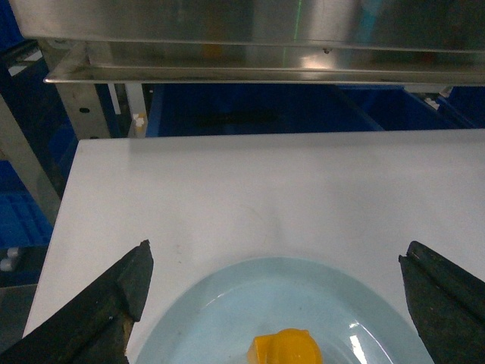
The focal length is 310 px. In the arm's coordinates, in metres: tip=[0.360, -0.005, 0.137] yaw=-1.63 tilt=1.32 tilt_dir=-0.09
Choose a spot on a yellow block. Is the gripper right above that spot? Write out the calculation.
Yellow block: at (286, 347)
Spot straight below the gripper: (252, 341)
Gap right in the picture ≈ 0.014 m
Gap up in the picture ≈ -0.007 m
Picture right, in the arm's axes = (cos(yaw), sin(yaw)) = (cos(-1.63), sin(-1.63)) = (-0.059, -0.998)
Picture up, in the arm's axes = (-sin(yaw), cos(yaw)) = (0.998, -0.059)
Move = gap right × picture right + gap up × picture up = 0.014 × (-0.059, -0.998) + (-0.007) × (0.998, -0.059) = (-0.008, -0.014) m
Goal = tip + move = (0.360, -0.005) + (-0.008, -0.014) = (0.352, -0.019) m
Distance to move = √((-0.008)² + (-0.014)²) = 0.016 m
Lined up (within 0.02 m)? 0.016 < 0.02, so yes
